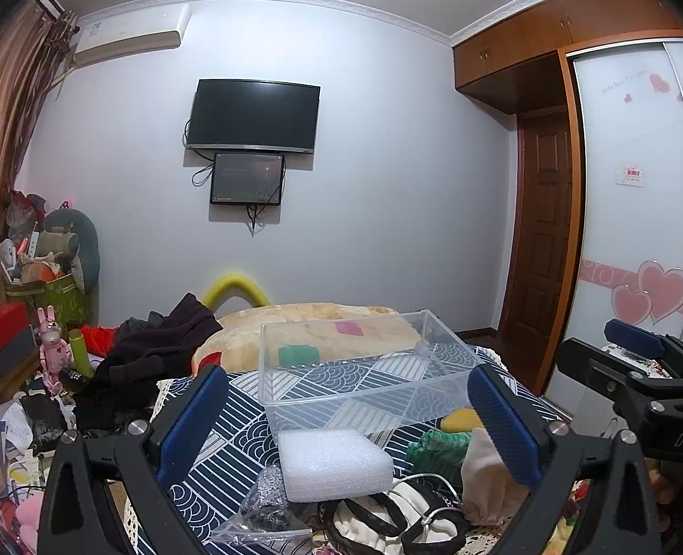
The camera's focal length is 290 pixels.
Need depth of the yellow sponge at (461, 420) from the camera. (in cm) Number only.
26.7
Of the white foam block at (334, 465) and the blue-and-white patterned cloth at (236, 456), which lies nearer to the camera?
white foam block
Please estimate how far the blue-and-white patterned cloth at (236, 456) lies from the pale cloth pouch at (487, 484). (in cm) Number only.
24.2
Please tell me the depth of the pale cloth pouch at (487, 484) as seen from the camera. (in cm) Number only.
14.7
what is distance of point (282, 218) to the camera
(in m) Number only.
1.614
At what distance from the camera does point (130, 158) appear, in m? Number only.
1.237
